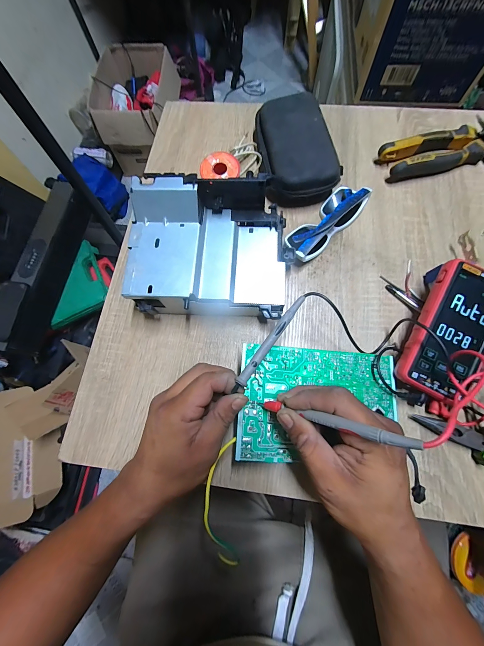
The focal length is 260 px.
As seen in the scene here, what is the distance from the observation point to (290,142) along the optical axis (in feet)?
1.185

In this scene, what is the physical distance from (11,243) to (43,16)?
3.187ft

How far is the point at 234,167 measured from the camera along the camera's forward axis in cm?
34.5

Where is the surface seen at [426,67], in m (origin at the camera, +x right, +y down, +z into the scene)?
(0.424, -0.587, 0.596)

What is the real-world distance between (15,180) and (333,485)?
5.327ft

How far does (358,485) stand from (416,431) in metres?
0.148

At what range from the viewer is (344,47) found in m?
0.768

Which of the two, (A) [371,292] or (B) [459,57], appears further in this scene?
(B) [459,57]

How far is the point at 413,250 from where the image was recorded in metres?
0.358

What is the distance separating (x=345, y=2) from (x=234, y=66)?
36.16 inches

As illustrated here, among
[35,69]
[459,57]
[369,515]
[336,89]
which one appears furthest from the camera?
[35,69]

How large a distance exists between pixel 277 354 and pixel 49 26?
5.527ft

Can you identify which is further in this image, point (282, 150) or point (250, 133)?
point (250, 133)

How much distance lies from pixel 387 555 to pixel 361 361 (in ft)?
0.548

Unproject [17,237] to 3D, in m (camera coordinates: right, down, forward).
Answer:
(-0.770, -0.295, 0.891)

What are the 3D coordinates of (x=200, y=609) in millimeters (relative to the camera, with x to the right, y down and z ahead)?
(-52, 357, 324)

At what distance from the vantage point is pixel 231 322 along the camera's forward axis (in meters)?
0.338

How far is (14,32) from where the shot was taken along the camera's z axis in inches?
38.82

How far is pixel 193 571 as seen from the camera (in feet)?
1.127

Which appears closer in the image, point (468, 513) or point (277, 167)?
point (468, 513)

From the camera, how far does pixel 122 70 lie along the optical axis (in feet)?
4.067

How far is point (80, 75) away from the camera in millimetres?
1260

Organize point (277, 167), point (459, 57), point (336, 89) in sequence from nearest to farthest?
point (277, 167)
point (459, 57)
point (336, 89)
